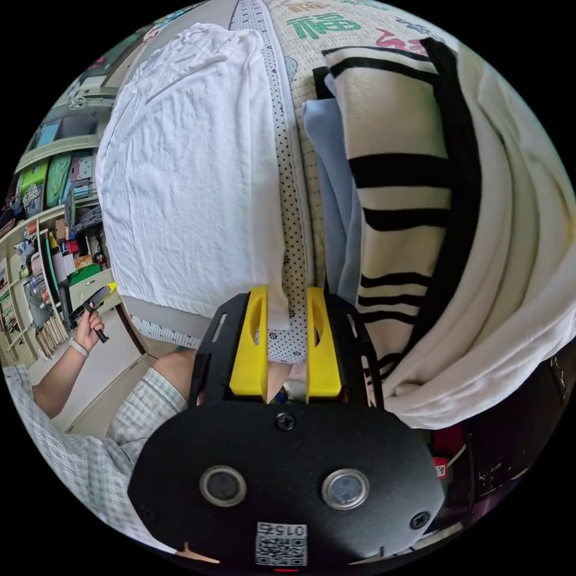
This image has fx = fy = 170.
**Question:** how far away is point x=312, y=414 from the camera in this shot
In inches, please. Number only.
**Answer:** 1.8

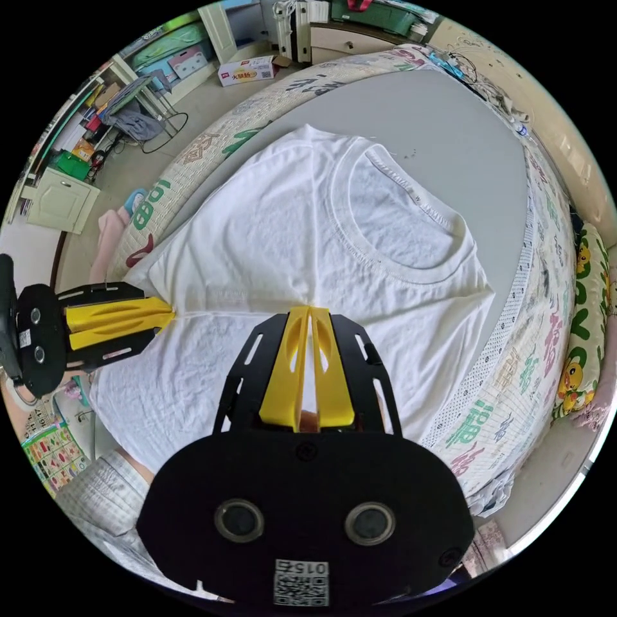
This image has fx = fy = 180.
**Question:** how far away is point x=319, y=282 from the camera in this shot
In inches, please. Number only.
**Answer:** 7.5

